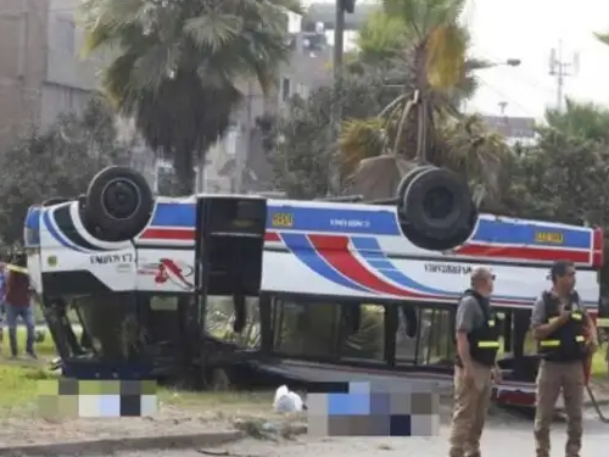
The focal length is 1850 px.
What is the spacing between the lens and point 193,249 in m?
22.0

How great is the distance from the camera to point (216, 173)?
7503 centimetres

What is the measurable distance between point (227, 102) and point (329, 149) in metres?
2.63

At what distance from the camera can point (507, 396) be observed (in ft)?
71.6

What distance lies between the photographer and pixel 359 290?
21756 mm

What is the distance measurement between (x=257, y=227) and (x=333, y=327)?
4.90ft

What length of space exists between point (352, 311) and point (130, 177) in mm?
3095

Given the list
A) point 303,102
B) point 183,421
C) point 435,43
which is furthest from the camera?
point 303,102

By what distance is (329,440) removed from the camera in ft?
60.4

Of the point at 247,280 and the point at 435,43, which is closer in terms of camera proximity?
the point at 247,280

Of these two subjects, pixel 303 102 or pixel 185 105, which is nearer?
pixel 185 105

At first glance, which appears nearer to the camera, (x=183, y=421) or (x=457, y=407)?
(x=457, y=407)

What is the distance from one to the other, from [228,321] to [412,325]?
2.24 meters

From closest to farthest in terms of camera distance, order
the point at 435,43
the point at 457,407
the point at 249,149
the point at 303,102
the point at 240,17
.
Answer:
the point at 457,407, the point at 435,43, the point at 240,17, the point at 303,102, the point at 249,149

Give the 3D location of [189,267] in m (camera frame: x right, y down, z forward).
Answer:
(-1.37, 0.46, 21.95)

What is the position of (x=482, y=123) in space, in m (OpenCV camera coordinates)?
(2.93, -1.72, 30.41)

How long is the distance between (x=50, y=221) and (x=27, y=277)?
16.1 feet

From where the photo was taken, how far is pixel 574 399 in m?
15.6

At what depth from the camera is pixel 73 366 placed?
880 inches

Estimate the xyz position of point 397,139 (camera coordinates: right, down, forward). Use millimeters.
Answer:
(1437, -1371, 28551)

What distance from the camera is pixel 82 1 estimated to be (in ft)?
122

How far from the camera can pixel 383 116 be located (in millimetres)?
28956

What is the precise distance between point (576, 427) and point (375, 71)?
97.5 feet
